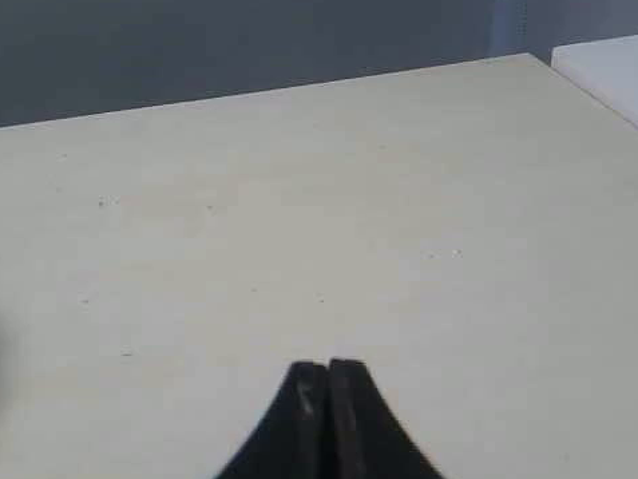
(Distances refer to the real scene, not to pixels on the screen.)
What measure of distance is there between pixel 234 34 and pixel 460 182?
13.02 inches

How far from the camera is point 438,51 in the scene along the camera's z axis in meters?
0.748

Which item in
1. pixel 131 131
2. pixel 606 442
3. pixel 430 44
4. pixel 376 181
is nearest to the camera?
pixel 606 442

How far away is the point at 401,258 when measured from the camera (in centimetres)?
42.6

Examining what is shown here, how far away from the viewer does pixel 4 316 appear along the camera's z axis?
1.360 ft

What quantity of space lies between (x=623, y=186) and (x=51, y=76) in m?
0.550

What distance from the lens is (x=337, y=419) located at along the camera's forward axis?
0.308 ft

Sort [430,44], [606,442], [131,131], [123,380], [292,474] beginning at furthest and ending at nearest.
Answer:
[430,44]
[131,131]
[123,380]
[606,442]
[292,474]

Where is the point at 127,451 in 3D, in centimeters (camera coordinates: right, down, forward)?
(-9.3, 10.3, 32.6)

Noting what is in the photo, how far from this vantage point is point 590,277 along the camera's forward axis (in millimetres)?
397

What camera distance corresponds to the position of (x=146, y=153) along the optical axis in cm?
57.4

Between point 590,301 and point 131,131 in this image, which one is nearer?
point 590,301

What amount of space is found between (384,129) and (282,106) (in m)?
0.112

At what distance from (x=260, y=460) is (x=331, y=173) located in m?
0.447

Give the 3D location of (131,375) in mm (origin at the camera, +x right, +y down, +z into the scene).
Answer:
(-102, 74, 365)

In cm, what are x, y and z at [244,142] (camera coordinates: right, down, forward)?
(-6.5, -8.5, 57.6)

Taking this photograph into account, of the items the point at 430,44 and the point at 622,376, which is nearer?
the point at 622,376

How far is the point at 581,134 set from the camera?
53.9 centimetres

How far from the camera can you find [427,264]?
0.420 metres

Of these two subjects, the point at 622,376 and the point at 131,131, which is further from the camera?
the point at 131,131

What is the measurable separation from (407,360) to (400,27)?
1.569ft

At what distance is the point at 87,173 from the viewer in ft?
1.818

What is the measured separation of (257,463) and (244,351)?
294 mm
